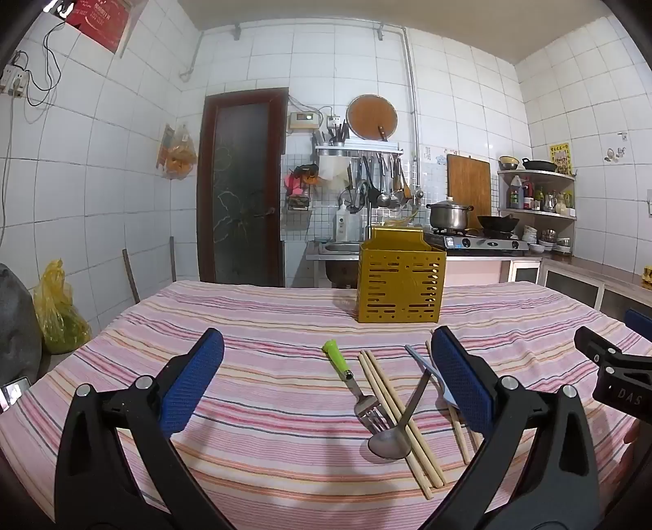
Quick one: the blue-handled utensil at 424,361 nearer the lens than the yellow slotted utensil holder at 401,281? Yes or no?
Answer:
Yes.
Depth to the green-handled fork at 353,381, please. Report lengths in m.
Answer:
~0.26 m.
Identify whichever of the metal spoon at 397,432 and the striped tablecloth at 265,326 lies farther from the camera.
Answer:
The striped tablecloth.
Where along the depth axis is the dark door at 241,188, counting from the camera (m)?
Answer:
~1.65 m.
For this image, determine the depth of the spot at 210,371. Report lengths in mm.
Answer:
~85 mm.
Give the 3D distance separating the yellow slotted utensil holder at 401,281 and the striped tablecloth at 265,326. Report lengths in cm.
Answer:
~24 cm.
